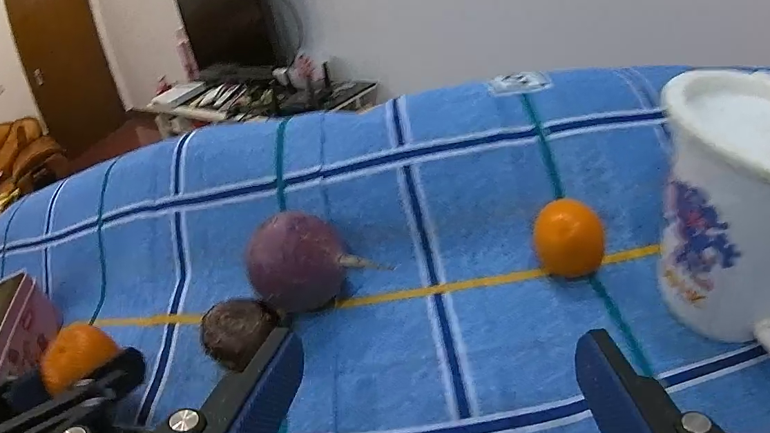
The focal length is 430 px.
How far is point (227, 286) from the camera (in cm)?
22.8
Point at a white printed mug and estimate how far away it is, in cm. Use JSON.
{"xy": [768, 170], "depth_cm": 10.3}
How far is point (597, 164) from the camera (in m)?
0.229
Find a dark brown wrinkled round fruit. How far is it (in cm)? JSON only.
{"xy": [234, 326], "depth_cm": 17.8}
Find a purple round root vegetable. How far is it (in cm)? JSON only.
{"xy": [295, 255], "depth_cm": 18.6}
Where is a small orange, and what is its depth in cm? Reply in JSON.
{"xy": [568, 233], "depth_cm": 19.4}
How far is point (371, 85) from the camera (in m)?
1.491
